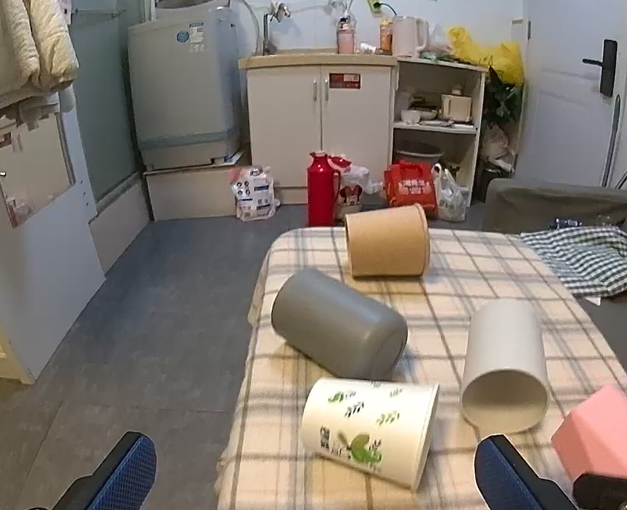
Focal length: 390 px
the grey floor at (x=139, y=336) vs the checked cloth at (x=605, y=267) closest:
The checked cloth.
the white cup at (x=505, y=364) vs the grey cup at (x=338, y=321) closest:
The white cup.
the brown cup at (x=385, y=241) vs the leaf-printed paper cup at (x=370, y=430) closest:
The leaf-printed paper cup.
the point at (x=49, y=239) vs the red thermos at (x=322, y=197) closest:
The point at (x=49, y=239).
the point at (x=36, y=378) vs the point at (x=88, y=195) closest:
The point at (x=36, y=378).
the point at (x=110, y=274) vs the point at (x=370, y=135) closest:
The point at (x=110, y=274).
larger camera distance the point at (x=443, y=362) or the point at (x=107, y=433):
The point at (x=107, y=433).
